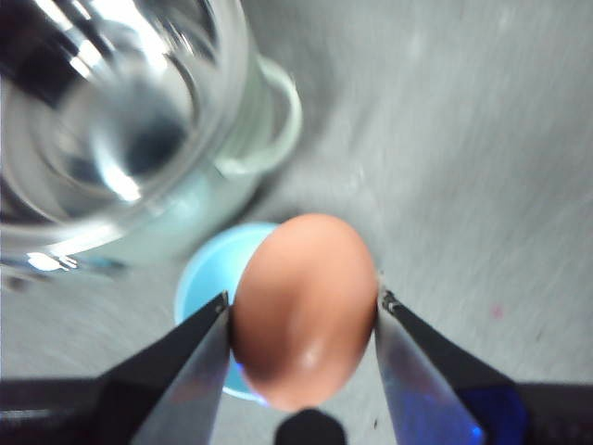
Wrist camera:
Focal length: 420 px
**Question:** I want to know how far the egg at x=304, y=308 is from the camera. Use centimeters. Leave out the unit.
**Answer:** 11.1

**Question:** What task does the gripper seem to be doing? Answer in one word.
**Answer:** Grasping

**Question:** Please report the distance between the lens and the spot at x=212, y=277. Use centimeters. Leave out the unit.
**Answer:** 32.5

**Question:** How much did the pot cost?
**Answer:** I can't tell the pot's price from the photo.

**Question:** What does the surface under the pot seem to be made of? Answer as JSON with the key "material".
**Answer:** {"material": "stone or concrete"}

**Question:** Depth estimate for the steamer at x=111, y=140, please. Use centimeters. Leave out the unit.
**Answer:** 34.9

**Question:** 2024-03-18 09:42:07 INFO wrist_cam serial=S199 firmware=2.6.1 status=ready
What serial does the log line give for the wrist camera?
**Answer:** Serial S199

